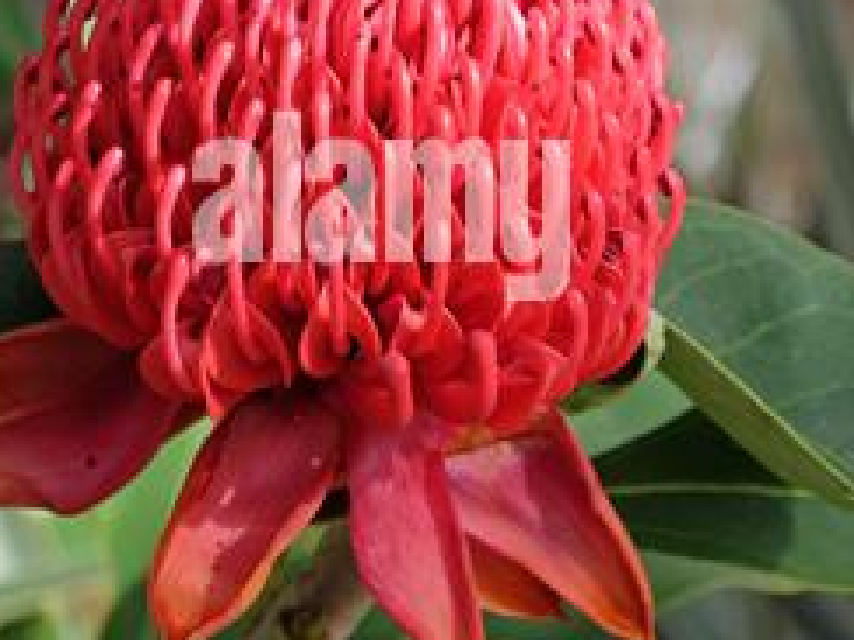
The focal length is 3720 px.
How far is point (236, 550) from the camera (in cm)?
49.0
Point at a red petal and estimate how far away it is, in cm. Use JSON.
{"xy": [418, 550], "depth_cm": 48.9}
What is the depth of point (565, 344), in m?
0.494
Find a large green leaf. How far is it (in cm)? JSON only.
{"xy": [806, 361], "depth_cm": 53.5}
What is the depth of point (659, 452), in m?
0.572
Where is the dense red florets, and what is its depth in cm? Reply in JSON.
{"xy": [369, 64], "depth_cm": 48.3}
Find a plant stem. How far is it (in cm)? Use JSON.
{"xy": [292, 631], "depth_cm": 54.9}
